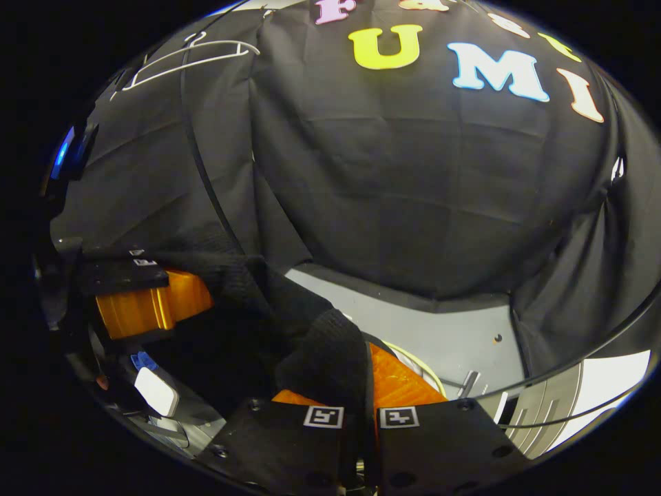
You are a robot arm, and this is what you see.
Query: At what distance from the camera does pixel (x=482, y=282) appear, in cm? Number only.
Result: 85.2
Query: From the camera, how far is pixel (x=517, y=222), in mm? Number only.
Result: 603
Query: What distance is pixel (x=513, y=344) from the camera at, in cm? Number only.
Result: 72.9
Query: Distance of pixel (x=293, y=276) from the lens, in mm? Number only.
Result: 1216
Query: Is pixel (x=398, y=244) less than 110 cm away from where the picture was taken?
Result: yes
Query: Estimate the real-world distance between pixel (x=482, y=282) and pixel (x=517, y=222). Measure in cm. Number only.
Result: 38.9
